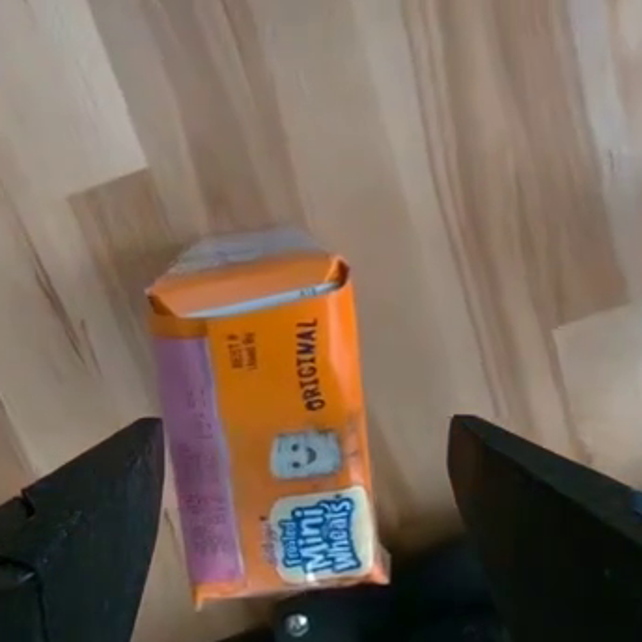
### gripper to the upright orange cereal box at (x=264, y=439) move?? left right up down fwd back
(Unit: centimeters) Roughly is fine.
Left 1 cm, then down 0 cm, then forward 1 cm.

